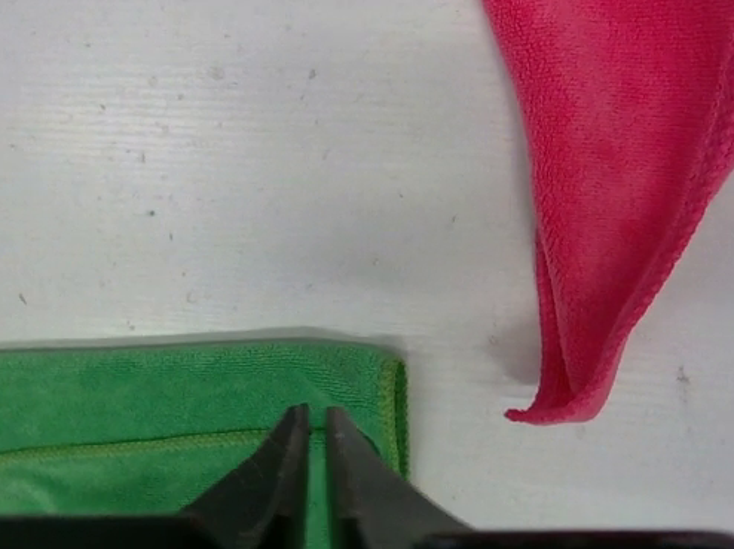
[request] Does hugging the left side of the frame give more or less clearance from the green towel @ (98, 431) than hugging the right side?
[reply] less
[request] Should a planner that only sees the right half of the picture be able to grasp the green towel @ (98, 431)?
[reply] no
